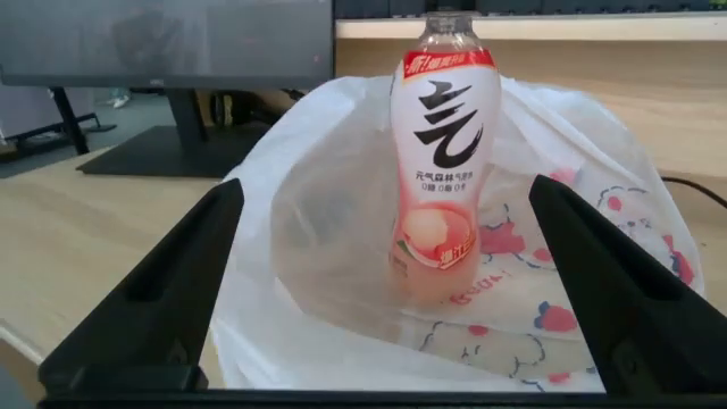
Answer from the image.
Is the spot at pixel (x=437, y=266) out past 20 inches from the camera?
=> no
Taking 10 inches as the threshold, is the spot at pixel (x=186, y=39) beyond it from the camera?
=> yes
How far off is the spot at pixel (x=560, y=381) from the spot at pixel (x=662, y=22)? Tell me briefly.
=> ~12.5 inches
